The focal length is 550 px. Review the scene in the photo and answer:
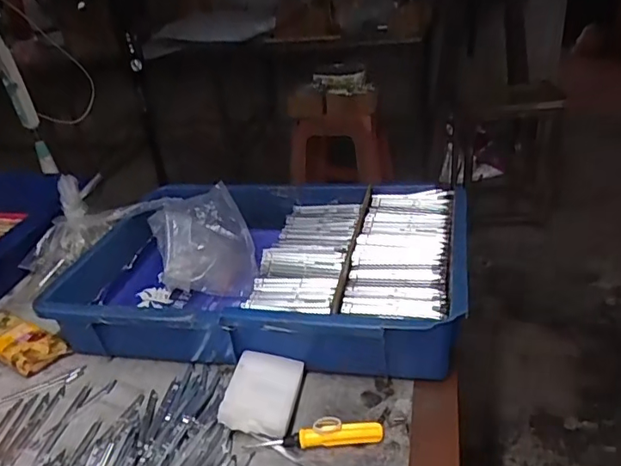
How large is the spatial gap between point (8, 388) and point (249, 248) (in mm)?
295

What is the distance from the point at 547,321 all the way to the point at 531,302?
0.221ft

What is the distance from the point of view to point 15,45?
189.5 centimetres

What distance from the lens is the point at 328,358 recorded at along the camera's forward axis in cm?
50.5

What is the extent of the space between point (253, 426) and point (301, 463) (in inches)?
2.00

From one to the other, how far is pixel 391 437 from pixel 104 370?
29.9cm

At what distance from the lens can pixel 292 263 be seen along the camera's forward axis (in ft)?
1.96

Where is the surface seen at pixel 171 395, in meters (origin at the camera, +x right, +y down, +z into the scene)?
(-0.130, 0.153, 0.515)

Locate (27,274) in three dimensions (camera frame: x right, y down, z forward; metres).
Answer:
(-0.366, 0.054, 0.708)

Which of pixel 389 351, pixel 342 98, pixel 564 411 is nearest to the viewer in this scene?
pixel 389 351

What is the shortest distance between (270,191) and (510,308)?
35.72 inches

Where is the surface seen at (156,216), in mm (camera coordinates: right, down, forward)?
(-185, -20, 660)

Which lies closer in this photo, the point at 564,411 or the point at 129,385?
the point at 129,385

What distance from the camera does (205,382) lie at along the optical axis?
53.5 centimetres

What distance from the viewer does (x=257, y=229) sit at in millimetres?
749

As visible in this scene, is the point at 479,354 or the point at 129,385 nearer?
the point at 129,385

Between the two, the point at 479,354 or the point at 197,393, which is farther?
the point at 479,354

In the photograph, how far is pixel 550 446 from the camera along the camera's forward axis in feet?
3.73

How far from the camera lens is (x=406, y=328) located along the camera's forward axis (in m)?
0.46

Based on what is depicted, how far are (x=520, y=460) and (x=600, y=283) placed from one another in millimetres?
607

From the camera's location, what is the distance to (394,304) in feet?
1.65

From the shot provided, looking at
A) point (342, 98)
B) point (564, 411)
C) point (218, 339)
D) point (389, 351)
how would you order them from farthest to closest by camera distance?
point (342, 98) > point (564, 411) > point (218, 339) > point (389, 351)

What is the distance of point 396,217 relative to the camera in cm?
62.6
